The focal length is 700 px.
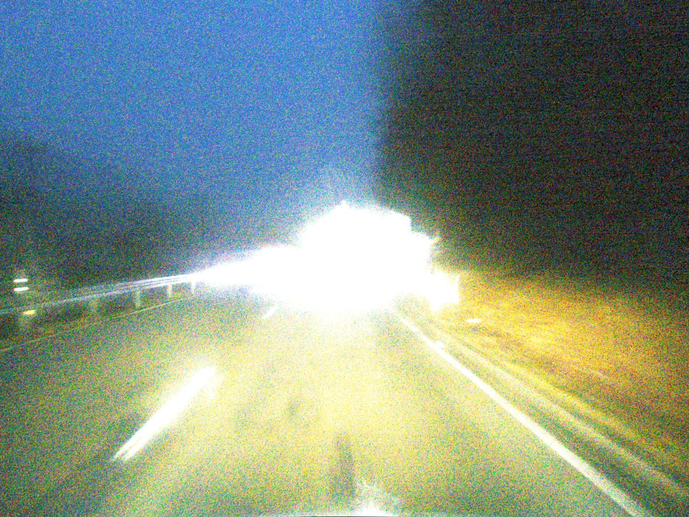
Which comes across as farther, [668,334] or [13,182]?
[13,182]

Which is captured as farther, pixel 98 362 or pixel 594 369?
pixel 98 362

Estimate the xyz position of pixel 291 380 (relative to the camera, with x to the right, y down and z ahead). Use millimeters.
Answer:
(-643, 1398, 8403)

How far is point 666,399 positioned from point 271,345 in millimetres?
6594

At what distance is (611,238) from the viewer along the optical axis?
1918 centimetres

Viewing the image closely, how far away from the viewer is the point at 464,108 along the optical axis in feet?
86.1

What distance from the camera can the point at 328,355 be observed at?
10.4 m

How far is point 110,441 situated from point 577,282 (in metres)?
9.73

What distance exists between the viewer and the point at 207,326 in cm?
1465

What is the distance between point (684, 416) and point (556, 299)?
7.11 m

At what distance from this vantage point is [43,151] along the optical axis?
26.1 meters

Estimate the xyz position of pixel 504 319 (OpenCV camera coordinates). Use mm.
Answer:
(3108, 1135, 13555)

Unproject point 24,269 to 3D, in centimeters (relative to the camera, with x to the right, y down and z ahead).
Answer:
(-617, 20, 1338)

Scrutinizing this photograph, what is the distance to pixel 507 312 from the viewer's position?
14.3 meters

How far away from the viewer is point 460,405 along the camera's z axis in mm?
7127

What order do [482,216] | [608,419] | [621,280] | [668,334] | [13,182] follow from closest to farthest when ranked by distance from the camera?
1. [608,419]
2. [668,334]
3. [621,280]
4. [482,216]
5. [13,182]

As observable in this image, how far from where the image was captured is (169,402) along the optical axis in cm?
690

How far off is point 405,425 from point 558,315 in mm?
6256

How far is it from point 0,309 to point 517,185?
1444 cm

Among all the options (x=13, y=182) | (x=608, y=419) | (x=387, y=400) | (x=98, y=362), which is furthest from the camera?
(x=13, y=182)

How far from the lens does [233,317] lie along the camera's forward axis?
55.3 ft

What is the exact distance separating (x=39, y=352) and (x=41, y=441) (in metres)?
5.47

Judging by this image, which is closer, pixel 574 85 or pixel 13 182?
pixel 574 85
